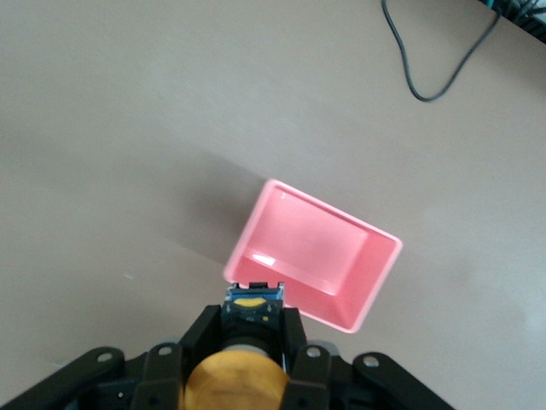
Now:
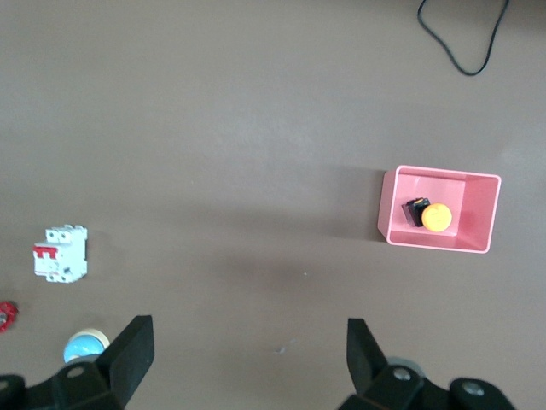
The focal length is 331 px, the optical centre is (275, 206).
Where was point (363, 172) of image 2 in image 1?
[245, 171]
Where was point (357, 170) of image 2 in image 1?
[237, 166]
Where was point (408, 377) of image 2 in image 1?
on the gripper
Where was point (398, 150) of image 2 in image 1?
[299, 160]
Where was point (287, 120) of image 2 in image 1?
[165, 65]
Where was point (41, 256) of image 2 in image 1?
out of view
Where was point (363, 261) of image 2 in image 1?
[206, 285]
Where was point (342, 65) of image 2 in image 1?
[264, 20]
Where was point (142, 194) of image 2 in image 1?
out of view
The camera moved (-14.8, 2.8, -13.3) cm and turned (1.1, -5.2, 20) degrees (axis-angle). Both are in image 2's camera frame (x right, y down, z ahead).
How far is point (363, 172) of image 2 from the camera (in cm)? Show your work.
In image 1: (245, 171)
Lens distortion: small
With the camera's turn undone = (245, 171) rotated by (-1.1, 5.2, -20) degrees = (266, 185)
Shift in x = 266 - 363 = -97 px
Pixels from centre = 266 - 275 = -9 px
Depth = (focal length * move right - pixels from centre * move ahead) / shift = (331 * (-14.8) - (-9) * (-13.3)) / (-97) = (-4898.8 - 119.7) / (-97) = -5018.5 / (-97) = 51.7 cm
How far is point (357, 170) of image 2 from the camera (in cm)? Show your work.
In image 1: (237, 166)
Lens distortion: small
With the camera's turn undone = (237, 166) rotated by (-1.1, 5.2, -20) degrees = (256, 183)
Shift in x = 256 - 357 = -101 px
Pixels from centre = 256 - 275 = -19 px
Depth = (focal length * move right - pixels from centre * move ahead) / shift = (331 * (-14.8) - (-19) * (-13.3)) / (-101) = (-4898.8 - 252.7) / (-101) = -5151.5 / (-101) = 51.0 cm
